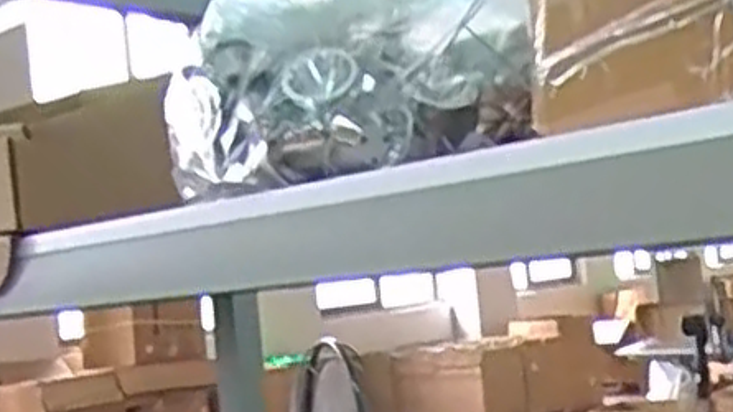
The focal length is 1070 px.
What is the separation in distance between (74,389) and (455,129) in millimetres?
2387

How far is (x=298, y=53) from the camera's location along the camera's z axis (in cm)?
54.7

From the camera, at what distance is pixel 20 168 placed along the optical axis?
662mm

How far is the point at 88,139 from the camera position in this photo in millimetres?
723

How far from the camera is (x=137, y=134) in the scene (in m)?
0.775

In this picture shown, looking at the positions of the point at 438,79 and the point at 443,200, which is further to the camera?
the point at 443,200

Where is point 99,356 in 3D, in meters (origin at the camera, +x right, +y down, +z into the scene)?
(-0.678, 0.384, 2.757)

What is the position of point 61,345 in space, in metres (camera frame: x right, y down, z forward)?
(-0.741, 0.339, 2.645)

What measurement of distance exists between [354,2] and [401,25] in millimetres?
26

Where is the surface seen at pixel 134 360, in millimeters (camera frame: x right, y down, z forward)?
(-605, 402, 2825)

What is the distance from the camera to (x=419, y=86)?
0.533m

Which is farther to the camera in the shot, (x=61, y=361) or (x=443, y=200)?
(x=61, y=361)

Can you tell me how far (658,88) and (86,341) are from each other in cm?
243.8

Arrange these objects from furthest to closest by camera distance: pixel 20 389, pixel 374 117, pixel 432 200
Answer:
pixel 20 389 > pixel 432 200 > pixel 374 117

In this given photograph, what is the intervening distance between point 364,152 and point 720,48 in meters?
0.181

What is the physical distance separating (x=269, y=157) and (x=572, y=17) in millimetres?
165

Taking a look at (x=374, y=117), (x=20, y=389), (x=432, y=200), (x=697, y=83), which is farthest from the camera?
(x=20, y=389)

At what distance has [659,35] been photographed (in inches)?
16.62

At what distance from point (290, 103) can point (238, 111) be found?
2.7 cm

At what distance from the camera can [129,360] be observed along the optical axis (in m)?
2.801

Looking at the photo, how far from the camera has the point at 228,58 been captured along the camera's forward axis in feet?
1.810

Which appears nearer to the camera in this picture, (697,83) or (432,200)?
(697,83)

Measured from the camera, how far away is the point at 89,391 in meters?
2.756
